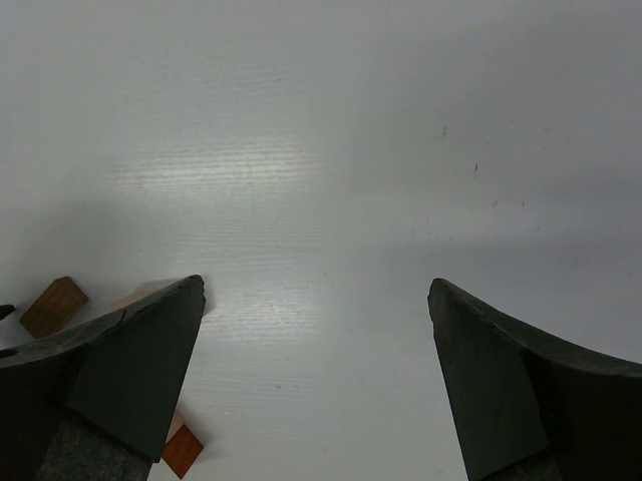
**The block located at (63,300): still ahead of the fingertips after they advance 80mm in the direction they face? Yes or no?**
Yes.

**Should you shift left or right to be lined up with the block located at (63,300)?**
The answer is left.

